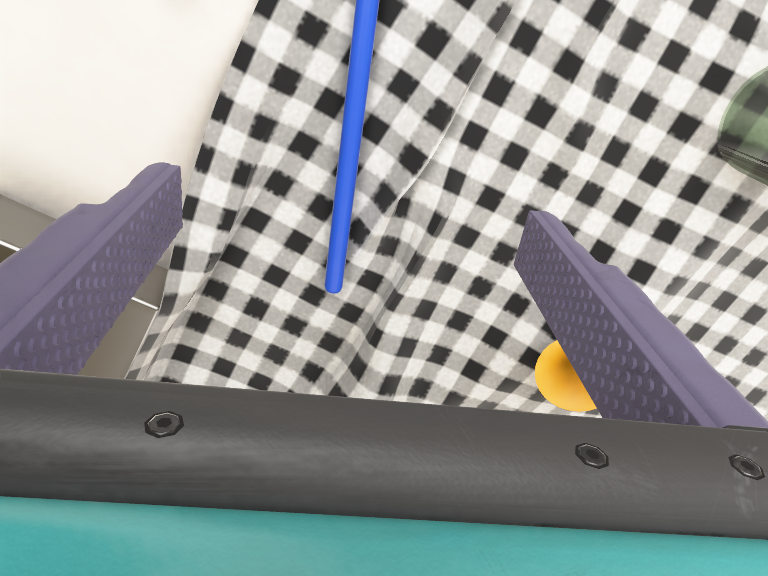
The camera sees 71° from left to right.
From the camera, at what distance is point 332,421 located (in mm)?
75

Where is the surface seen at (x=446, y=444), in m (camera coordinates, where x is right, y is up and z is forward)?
(0.009, -0.021, 0.075)

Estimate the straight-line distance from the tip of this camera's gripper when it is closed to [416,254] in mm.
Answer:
204

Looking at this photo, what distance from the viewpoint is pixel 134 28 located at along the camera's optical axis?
13.27 inches

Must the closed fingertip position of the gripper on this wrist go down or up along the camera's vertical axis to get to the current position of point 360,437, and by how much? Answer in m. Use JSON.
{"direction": "down", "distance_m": 0.047}

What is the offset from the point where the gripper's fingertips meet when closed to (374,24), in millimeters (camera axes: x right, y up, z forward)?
(4, 133, 123)

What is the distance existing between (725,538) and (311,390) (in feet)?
1.391

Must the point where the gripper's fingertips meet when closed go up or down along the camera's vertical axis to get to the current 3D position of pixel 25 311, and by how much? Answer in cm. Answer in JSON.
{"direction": "down", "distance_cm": 3.1}

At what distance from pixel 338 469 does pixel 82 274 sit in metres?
0.087

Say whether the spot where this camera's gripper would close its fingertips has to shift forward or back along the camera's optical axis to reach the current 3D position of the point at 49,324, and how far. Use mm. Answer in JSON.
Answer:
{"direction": "back", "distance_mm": 96}

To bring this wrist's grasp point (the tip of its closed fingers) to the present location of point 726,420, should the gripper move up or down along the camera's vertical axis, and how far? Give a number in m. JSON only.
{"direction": "down", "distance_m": 0.052}

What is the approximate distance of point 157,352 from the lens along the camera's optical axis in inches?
17.06

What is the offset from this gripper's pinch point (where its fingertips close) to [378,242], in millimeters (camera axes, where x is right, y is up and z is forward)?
(6, 8, 202)

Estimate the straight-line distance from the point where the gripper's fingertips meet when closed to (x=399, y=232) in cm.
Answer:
20.8

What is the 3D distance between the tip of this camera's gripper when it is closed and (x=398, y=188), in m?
0.182

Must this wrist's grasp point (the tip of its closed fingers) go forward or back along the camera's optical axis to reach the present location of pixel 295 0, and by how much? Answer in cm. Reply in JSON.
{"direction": "forward", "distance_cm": 12.7}

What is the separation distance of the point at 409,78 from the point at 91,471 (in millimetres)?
341

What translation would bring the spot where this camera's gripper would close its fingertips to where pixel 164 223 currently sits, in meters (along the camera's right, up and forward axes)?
(-0.063, -0.005, -0.026)

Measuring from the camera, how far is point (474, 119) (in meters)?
0.375

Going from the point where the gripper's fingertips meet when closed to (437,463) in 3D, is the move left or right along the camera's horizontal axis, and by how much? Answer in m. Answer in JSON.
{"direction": "right", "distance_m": 0.017}
